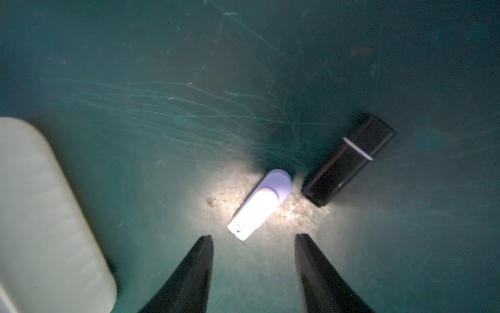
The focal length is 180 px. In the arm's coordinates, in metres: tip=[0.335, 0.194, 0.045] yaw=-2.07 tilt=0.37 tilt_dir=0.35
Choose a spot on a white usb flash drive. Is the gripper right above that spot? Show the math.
White usb flash drive: pixel (259, 205)
Spot straight below the gripper: (262, 217)
Error right in the picture ≈ -0.002 m
Error up in the picture ≈ 0.009 m
Picture right, in the arm's axes = (cos(yaw), sin(yaw)) = (cos(-2.07), sin(-2.07)) = (-0.479, -0.878)
Picture up, in the arm's axes = (-sin(yaw), cos(yaw)) = (0.878, -0.479)
Move = error right · picture right + error up · picture up = -0.002 · (-0.479, -0.878) + 0.009 · (0.878, -0.479) = (0.009, -0.003) m
Goal = tip + move = (0.335, 0.194) + (0.009, -0.003) = (0.344, 0.191) m
Length of the move = √(0.009² + (-0.003)²) = 0.009 m
Lined up (within 0.02 m)? 0.009 < 0.02, so yes
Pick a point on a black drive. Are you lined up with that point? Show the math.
Black drive: pixel (349, 160)
Spot straight below the gripper: (262, 217)
Error right in the picture ≈ 0.049 m
Error up in the picture ≈ 0.044 m
Picture right, in the arm's axes = (cos(yaw), sin(yaw)) = (cos(-2.07), sin(-2.07)) = (-0.479, -0.878)
Picture up, in the arm's axes = (-sin(yaw), cos(yaw)) = (0.878, -0.479)
Move = error right · picture right + error up · picture up = 0.049 · (-0.479, -0.878) + 0.044 · (0.878, -0.479) = (0.015, -0.064) m
Goal = tip + move = (0.335, 0.194) + (0.015, -0.064) = (0.350, 0.130) m
Length of the move = √(0.015² + (-0.064)²) = 0.066 m
Lined up (within 0.02 m)? 0.066 ≥ 0.02, so no
